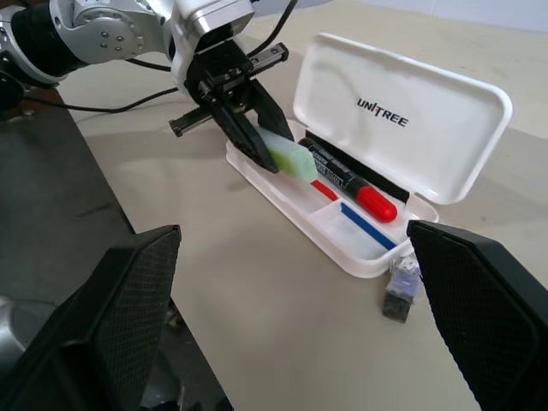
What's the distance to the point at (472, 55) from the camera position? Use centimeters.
Roughly 51.7 centimeters.
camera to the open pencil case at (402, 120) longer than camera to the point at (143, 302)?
yes
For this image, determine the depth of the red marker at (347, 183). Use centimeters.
Somewhere near 27.6 centimeters.
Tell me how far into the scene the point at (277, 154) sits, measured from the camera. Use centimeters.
The depth is 25.0 centimeters.
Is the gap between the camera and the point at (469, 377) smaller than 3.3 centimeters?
no
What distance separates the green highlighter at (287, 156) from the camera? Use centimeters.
I'd estimate 24.3 centimeters.
